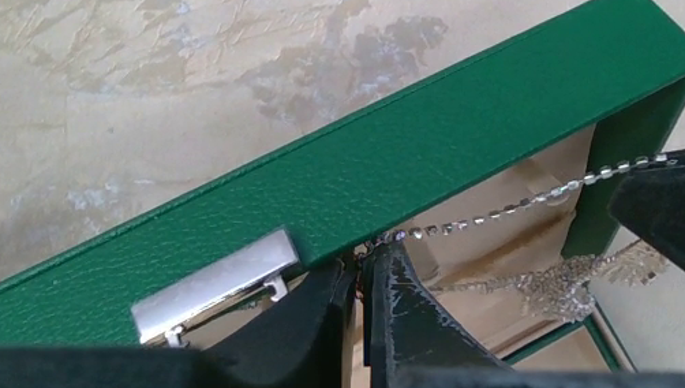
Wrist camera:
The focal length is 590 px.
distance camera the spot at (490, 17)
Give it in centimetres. around 35.9cm
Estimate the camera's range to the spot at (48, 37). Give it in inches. around 15.0in
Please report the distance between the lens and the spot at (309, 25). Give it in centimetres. around 36.7cm
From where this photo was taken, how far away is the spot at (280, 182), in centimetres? around 12.9cm
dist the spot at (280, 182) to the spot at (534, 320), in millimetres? around 180mm
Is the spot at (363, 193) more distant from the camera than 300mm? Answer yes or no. no
